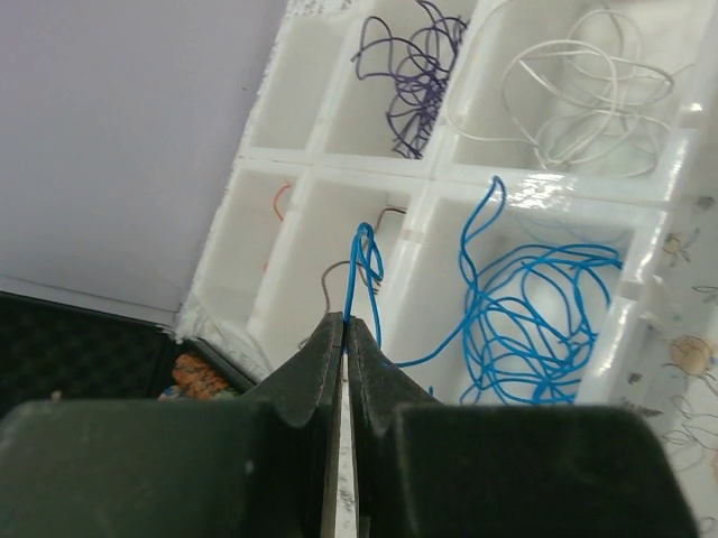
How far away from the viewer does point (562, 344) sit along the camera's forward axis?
10.13 inches

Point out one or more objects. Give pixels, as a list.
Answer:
- blue cable (361,252)
- red strand (275,201)

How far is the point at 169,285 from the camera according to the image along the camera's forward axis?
2.001 ft

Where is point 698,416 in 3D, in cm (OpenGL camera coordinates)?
(16.8, -6.9, -21.0)

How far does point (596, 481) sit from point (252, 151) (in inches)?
16.39

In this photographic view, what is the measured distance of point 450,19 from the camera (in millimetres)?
346

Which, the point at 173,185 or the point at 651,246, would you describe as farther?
the point at 173,185

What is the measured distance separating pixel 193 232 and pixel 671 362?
556 mm

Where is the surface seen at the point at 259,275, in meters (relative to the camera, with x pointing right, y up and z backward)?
(-0.095, -0.002, -0.464)

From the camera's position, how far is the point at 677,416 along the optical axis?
0.215m

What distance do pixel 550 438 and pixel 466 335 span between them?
270mm

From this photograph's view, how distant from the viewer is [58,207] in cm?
50.6

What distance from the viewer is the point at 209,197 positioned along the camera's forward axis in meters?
0.616

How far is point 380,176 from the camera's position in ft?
0.933

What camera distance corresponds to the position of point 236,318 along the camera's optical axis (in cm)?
45.6

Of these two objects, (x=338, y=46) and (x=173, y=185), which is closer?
(x=338, y=46)

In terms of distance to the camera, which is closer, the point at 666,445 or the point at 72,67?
the point at 666,445

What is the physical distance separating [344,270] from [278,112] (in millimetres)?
180
